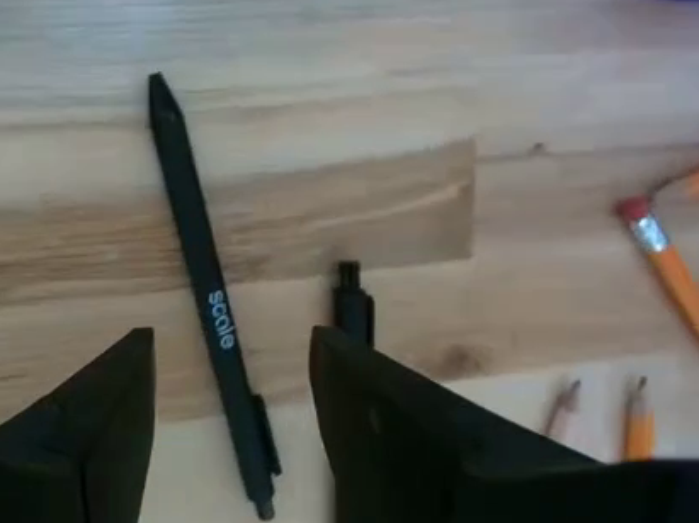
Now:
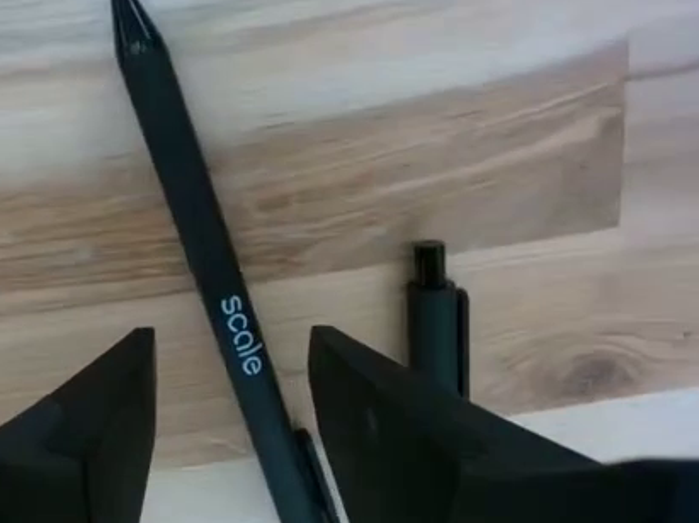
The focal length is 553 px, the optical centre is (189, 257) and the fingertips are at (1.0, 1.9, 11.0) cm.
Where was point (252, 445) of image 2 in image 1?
[222, 406]
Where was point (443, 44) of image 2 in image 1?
[362, 129]
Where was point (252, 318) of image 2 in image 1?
[228, 308]
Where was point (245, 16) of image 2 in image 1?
[232, 99]
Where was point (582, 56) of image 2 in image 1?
[447, 144]
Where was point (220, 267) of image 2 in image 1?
[209, 270]
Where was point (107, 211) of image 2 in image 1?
[129, 226]
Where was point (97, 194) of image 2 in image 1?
[123, 213]
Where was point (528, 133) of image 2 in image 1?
[415, 191]
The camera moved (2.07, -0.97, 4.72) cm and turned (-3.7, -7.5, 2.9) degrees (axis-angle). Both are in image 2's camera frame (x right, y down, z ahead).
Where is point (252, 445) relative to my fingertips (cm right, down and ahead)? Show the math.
Match in image 1: (222, 406)
Lens distortion: small
Without the rotation = (222, 406) rotated by (3.7, 7.5, -2.9) degrees = (301, 367)
Shift in y = 367 - 445 = -78 px
Pixels from centre = 367 - 257 = 110 px
Depth = (focal length · move down - pixels from centre · move ahead) / shift = (553 · (-0.97) - 110 · 4.72) / (-78) = (-536.41 - 519.2) / (-78) = -1055.61 / (-78) = 13.5 cm
Right of the camera = (x - centre x) · depth / focal length = (252 - 189) · 13.5 / 553 = 1.5 cm
Down from the camera = (y - centre y) · depth / focal length = (445 - 257) · 13.5 / 553 = 4.6 cm
From the fingertips = (right, down, depth) - fingertips = (1.5, 4.6, 13.5) - (1.0, 1.9, 11.0) = (0.5, 2.7, 2.5) cm
Would closing now pinch that exact spot? no
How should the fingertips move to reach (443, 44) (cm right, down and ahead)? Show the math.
Match in image 1: (362, 129)
Lens distortion: small
Without the rotation = (362, 129) rotated by (3.7, 7.5, -2.9) degrees = (441, 72)
Shift in y = 72 - 44 = 28 px
Pixels from centre = 72 - 257 = -185 px
Depth = (focal length · move down - pixels from centre · move ahead) / shift = (553 · (-0.97) - (-185) · 4.72) / 28 = (-536.41 - (-873.2)) / 28 = 336.79 / 28 = 12.0 cm
Right of the camera = (x - centre x) · depth / focal length = (443 - 189) · 12.0 / 553 = 5.5 cm
Down from the camera = (y - centre y) · depth / focal length = (44 - 257) · 12.0 / 553 = -4.6 cm
From the fingertips = (right, down, depth) - fingertips = (5.5, -4.6, 12.0) - (1.0, 1.9, 11.0) = (4.5, -6.5, 1.0) cm
Would closing now pinch that exact spot? no
